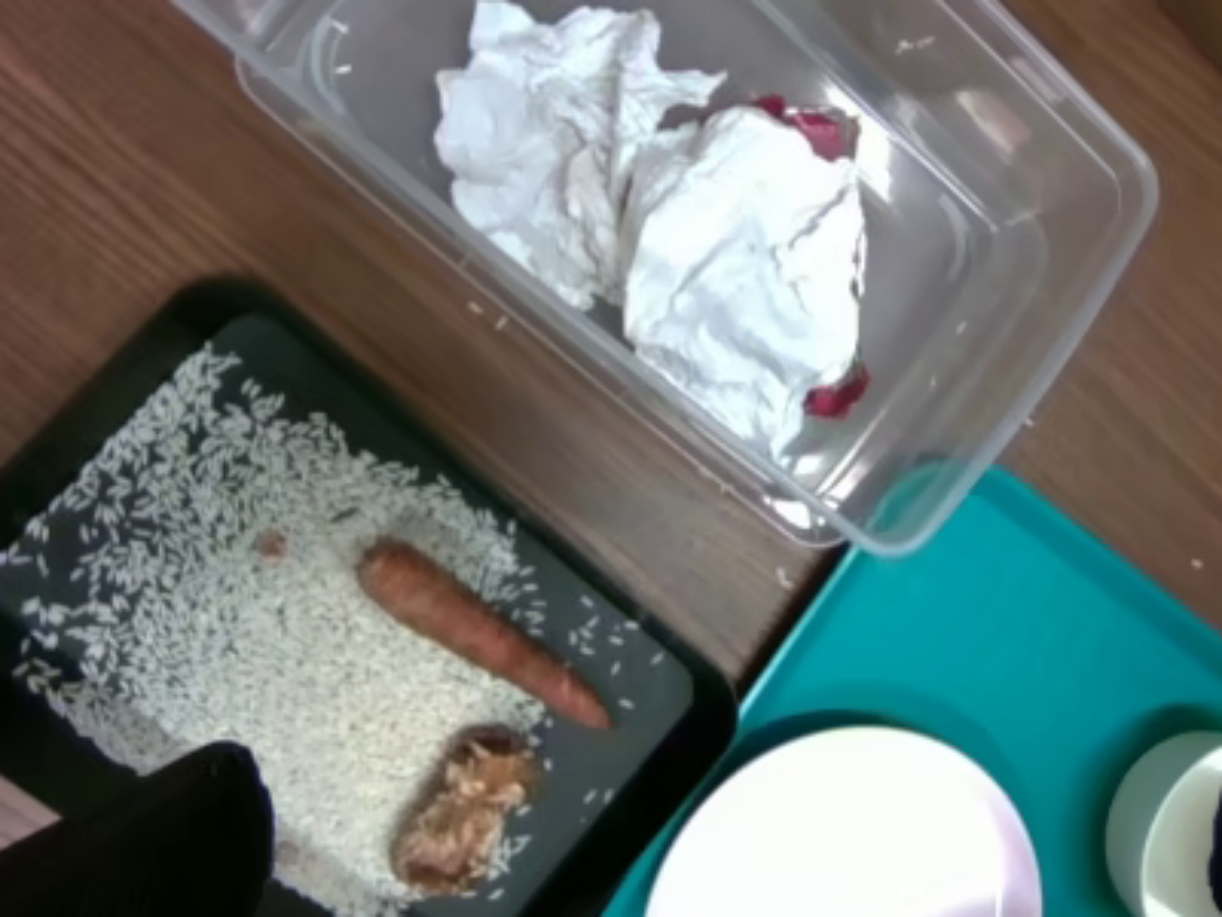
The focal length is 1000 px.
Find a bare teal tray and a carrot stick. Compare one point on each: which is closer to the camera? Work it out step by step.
Bare teal tray: at (1003, 643), depth ≈ 47.4 cm
Carrot stick: at (413, 585), depth ≈ 38.4 cm
Compare the depths: 38.4 < 47.4
Answer: carrot stick
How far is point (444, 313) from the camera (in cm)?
40.9
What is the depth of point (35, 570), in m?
0.372
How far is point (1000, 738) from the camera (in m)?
0.474
